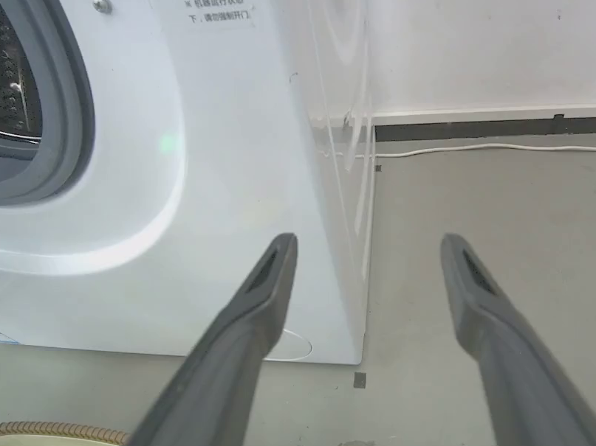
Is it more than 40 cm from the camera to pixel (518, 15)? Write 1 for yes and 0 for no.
1
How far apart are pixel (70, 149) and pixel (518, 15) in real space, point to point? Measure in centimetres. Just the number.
68.5
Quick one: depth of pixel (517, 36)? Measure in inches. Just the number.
23.4
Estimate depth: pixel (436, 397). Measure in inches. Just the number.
17.3
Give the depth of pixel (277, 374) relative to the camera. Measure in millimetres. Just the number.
515
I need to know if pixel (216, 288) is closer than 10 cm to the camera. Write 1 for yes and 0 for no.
0
